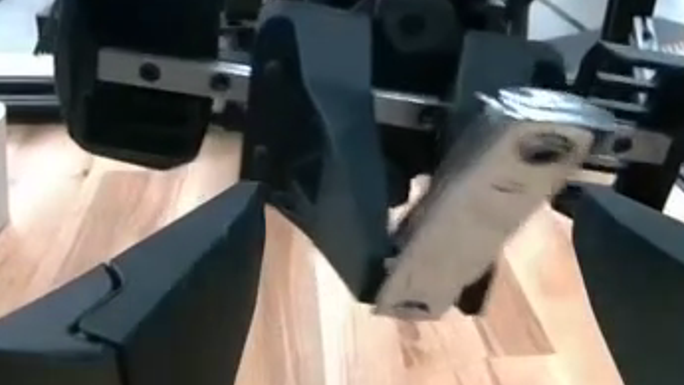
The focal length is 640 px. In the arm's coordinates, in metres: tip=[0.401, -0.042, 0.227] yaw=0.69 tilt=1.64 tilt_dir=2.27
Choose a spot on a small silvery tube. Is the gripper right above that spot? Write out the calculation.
Small silvery tube: pixel (516, 155)
Where the gripper would land: (424, 224)
Offset right in the picture ≈ 0.011 m
Offset up in the picture ≈ -0.008 m (measured in the arm's xy plane; from this camera angle, the point appears above the landing spot)
Picture right, in the arm's axes = (cos(yaw), sin(yaw)) = (cos(0.69), sin(0.69)) = (0.771, 0.637)
Picture up, in the arm's axes = (-sin(yaw), cos(yaw)) = (-0.637, 0.771)
Move = offset right · picture right + offset up · picture up = 0.011 · (0.771, 0.637) + (-0.008) · (-0.637, 0.771) = (0.014, 0.001) m
New position = tip + move = (0.401, -0.042) + (0.014, 0.001) = (0.415, -0.041) m
Distance to move = √(0.014² + 0.001²) = 0.014 m
Lined up (within 0.02 m)? 0.014 < 0.02, so yes
